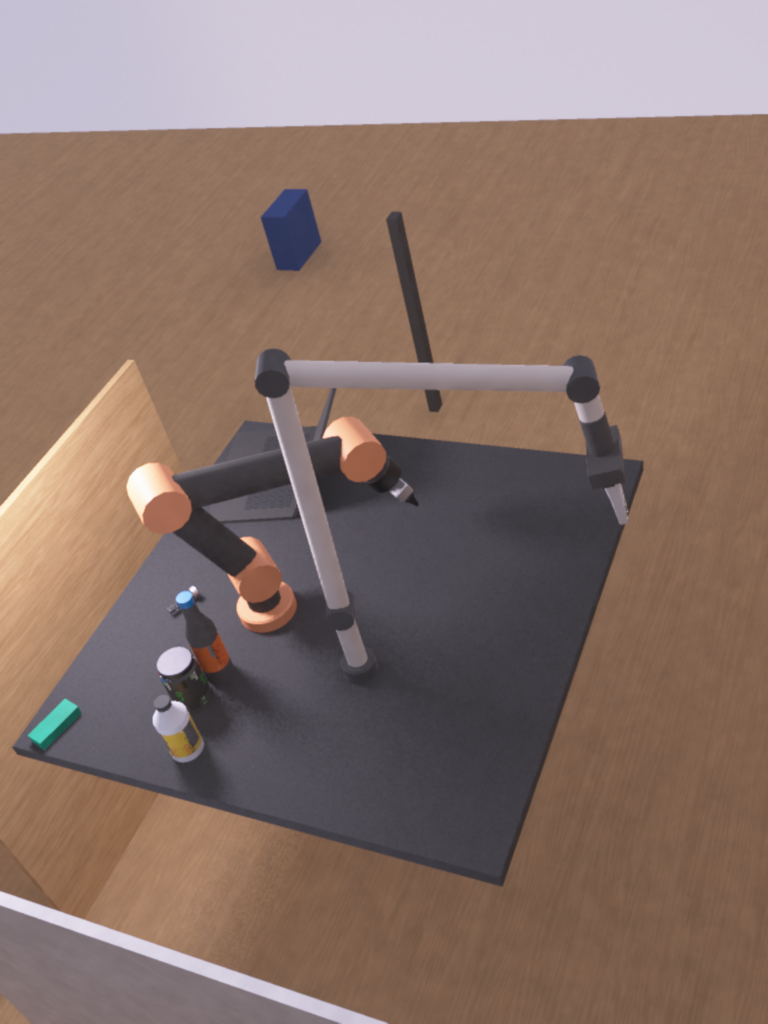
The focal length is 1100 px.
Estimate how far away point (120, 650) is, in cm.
233.5
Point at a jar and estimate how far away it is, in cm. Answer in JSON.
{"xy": [183, 678], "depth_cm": 210.8}
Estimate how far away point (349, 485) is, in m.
2.573
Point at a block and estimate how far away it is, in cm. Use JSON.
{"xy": [54, 724], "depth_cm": 219.2}
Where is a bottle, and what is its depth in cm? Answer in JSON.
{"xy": [177, 729], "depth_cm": 202.2}
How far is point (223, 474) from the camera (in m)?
2.057
